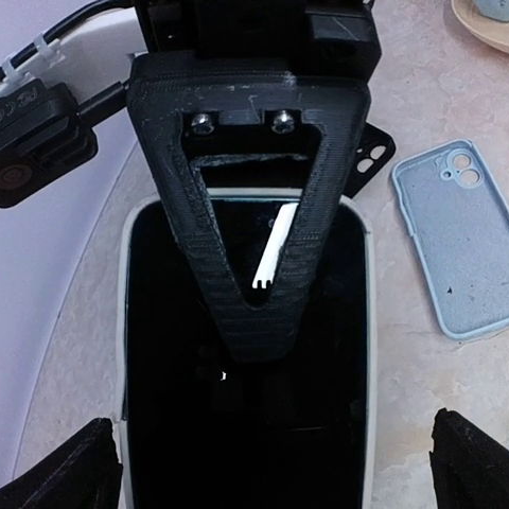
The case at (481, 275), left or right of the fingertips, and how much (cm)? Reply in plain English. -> Around 14.4 cm right.
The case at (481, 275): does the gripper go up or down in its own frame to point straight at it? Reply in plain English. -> Move down.
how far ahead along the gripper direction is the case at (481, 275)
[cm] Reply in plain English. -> Approx. 13.6 cm.
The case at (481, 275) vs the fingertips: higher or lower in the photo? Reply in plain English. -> The case at (481, 275) is higher in the photo.
